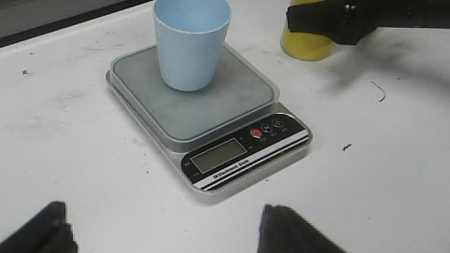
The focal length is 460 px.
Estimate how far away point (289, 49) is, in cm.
58.5
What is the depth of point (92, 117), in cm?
49.7
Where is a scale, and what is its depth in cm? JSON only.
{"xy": [226, 134], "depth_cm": 45.8}
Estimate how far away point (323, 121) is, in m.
0.509
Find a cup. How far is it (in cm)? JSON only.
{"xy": [191, 16], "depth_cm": 46.4}
